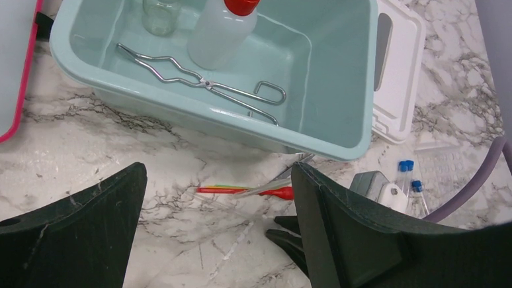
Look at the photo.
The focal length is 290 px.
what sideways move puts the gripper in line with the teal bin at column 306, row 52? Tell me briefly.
Approximately 11.6 centimeters to the right.
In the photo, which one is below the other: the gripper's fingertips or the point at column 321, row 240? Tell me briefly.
In the photo, the point at column 321, row 240 is below the gripper's fingertips.
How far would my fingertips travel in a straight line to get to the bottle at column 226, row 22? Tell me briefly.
Around 19.8 centimeters, I'd say.
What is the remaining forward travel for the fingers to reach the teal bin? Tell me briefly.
Estimated 27.7 centimeters.
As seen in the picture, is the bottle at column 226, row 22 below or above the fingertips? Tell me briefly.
In the picture, the bottle at column 226, row 22 is above the fingertips.
